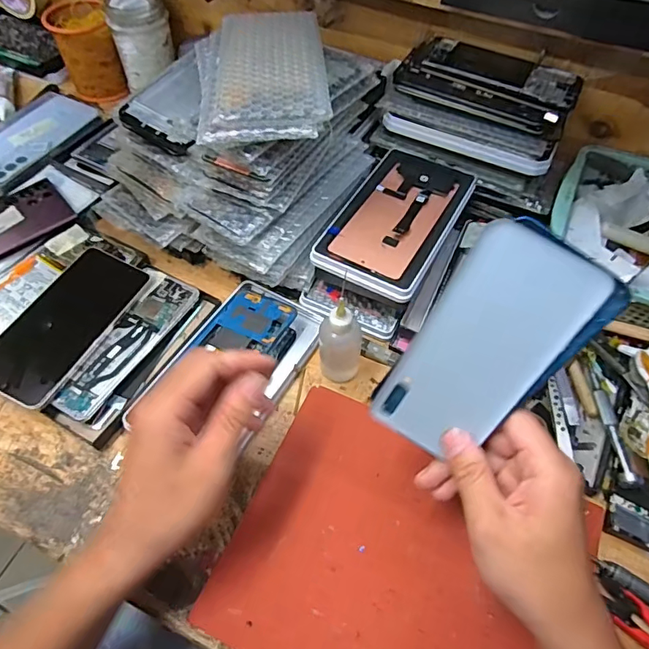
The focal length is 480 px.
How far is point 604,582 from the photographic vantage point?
1.144 feet

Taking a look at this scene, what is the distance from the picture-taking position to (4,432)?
0.410 meters

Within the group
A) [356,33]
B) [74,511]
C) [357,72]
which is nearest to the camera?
[74,511]

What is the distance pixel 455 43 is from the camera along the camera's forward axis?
1.605 ft

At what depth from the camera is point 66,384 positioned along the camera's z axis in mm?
414

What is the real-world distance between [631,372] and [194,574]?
396mm

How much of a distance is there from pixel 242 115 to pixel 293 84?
0.171ft

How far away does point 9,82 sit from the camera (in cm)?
66.8

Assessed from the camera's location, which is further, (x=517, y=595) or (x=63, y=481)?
(x=63, y=481)

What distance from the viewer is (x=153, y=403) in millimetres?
283

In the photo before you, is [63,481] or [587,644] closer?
[587,644]

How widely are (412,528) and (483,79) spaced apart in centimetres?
40.3

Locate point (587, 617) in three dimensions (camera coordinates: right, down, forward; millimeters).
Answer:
(139, 155, 253)

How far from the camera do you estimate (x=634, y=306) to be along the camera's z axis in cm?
43.4

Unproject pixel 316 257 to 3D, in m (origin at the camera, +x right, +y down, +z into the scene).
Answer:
(-0.008, -0.061, 0.437)

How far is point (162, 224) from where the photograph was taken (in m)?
0.469

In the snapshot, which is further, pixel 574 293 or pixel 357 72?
pixel 357 72

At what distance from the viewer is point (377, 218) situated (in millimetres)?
457

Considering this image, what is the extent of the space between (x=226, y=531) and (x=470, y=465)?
0.640ft

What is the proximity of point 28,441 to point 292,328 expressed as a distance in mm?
248

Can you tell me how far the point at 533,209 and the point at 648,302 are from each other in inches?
6.10

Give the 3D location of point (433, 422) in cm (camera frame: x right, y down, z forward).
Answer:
(7.2, 6.5, 31.5)

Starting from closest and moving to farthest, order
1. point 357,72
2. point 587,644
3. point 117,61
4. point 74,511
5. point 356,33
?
point 587,644
point 74,511
point 357,72
point 356,33
point 117,61
